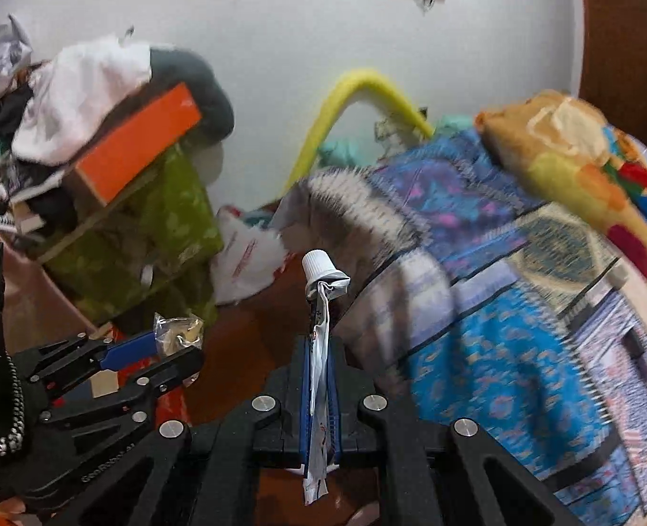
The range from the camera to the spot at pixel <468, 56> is 108.8 centimeters.
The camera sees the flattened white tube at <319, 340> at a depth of 12.0 centimeters.
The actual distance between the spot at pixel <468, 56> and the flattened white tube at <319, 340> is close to 164.6 centimeters.
